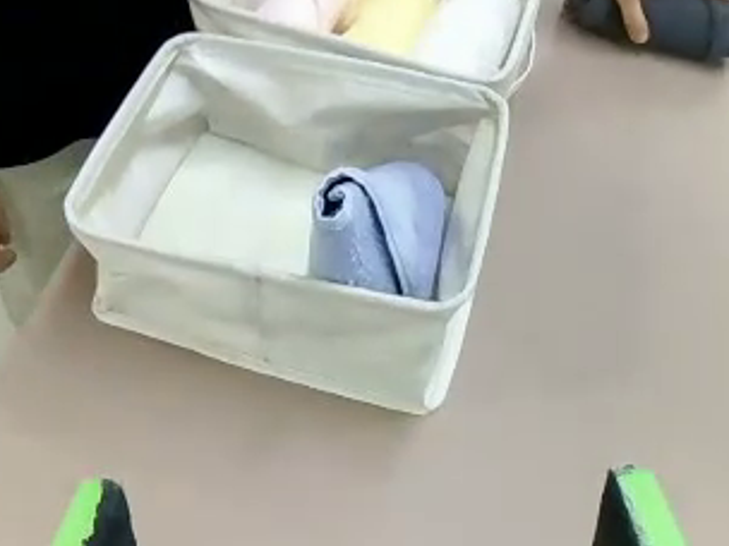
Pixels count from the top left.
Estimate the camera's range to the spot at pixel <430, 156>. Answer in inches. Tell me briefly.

Around 28.3 inches.

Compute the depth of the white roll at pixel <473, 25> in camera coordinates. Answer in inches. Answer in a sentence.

The camera is 29.3 inches from the white roll at pixel <473, 25>.

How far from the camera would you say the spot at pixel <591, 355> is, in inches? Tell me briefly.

Roughly 26.9 inches.

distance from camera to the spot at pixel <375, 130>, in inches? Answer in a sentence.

Its depth is about 27.6 inches.

